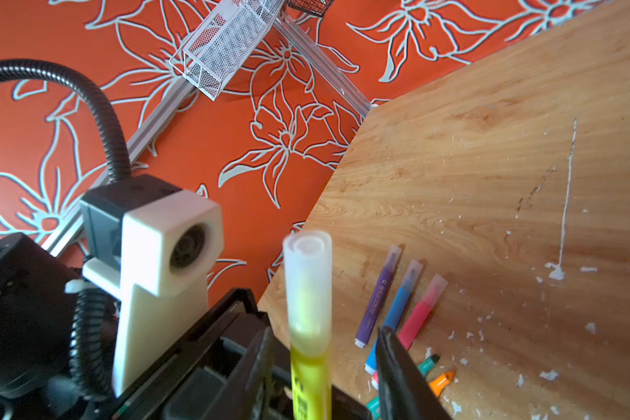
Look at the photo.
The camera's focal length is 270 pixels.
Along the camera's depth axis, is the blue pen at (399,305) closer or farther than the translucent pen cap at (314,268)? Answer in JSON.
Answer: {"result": "farther"}
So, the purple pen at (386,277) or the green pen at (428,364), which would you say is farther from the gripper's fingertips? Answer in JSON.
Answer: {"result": "purple pen"}
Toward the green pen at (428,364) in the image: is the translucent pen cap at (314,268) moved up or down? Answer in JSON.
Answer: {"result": "down"}
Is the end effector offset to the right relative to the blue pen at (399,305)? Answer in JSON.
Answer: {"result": false}
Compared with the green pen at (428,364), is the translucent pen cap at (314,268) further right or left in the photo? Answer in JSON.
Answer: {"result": "left"}
